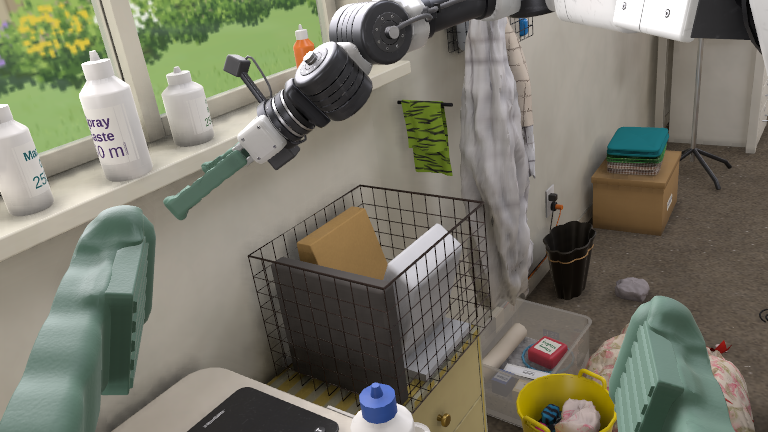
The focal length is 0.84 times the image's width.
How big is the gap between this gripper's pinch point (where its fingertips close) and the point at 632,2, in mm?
506

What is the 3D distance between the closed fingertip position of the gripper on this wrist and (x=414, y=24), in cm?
68.7

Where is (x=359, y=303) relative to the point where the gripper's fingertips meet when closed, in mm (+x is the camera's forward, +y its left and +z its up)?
(1021, 47, -138)

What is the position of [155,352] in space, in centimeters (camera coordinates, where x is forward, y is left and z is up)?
(116.2, 41.0, -24.5)

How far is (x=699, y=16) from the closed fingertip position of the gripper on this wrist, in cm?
45.1

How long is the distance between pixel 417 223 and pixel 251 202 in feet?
2.158

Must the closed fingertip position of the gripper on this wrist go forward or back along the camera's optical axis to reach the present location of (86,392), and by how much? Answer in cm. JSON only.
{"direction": "back", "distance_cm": 6.3}

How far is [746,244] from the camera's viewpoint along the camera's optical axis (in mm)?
2790

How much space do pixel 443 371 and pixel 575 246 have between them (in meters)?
1.479

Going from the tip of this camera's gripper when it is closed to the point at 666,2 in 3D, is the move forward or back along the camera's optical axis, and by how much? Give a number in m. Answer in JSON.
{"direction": "forward", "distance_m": 0.355}

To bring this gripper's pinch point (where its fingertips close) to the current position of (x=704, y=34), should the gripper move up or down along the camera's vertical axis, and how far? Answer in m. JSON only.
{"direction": "up", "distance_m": 0.168}

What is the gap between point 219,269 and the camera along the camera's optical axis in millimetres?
1259

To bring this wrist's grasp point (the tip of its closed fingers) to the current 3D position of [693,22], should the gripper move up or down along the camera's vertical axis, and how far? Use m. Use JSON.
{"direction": "up", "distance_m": 0.176}

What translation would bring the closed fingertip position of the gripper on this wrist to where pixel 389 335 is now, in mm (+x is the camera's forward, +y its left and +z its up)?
(1017, -8, -196)

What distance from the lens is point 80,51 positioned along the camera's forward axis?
1.741 metres

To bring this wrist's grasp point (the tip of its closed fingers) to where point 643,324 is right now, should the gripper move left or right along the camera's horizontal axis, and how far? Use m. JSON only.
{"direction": "right", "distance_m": 0.064}

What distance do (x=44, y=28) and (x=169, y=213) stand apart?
2.794ft

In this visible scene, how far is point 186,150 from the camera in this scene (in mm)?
1090

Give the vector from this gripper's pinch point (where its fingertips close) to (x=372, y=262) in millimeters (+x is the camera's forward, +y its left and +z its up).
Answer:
(1318, 28, -84)

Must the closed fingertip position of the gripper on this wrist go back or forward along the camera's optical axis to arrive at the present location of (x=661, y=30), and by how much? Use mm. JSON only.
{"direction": "forward", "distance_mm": 362}
